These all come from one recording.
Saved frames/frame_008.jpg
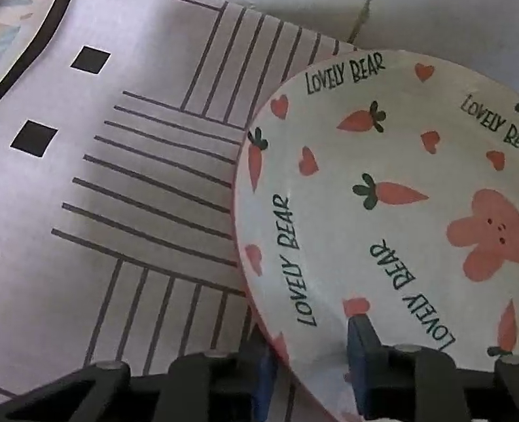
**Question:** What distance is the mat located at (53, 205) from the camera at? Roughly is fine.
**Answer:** The mat located at (53, 205) is at a depth of 175 mm.

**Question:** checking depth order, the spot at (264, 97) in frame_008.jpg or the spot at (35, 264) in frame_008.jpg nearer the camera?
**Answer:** Between the spot at (264, 97) in frame_008.jpg and the spot at (35, 264) in frame_008.jpg, the lens is nearest to the spot at (35, 264) in frame_008.jpg.

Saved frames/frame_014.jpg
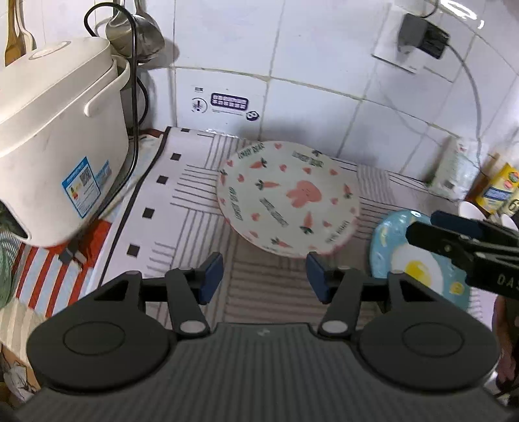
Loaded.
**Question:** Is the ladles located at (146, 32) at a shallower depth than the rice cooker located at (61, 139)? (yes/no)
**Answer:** no

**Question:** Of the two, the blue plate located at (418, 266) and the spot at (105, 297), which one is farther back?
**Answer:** Out of the blue plate located at (418, 266) and the spot at (105, 297), the one further from the camera is the blue plate located at (418, 266).

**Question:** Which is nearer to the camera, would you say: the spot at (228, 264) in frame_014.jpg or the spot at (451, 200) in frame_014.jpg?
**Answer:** Checking the spot at (228, 264) in frame_014.jpg against the spot at (451, 200) in frame_014.jpg, the one with less depth is the spot at (228, 264) in frame_014.jpg.

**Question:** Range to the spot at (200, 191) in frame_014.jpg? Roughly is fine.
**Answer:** The distance from the camera to the spot at (200, 191) in frame_014.jpg is 333 mm.

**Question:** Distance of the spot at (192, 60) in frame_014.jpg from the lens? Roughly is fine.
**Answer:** The depth of the spot at (192, 60) in frame_014.jpg is 317 mm.

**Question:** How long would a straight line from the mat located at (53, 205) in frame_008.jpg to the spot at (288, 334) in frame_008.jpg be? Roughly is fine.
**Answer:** The straight-line distance between the mat located at (53, 205) in frame_008.jpg and the spot at (288, 334) in frame_008.jpg is 100 mm.

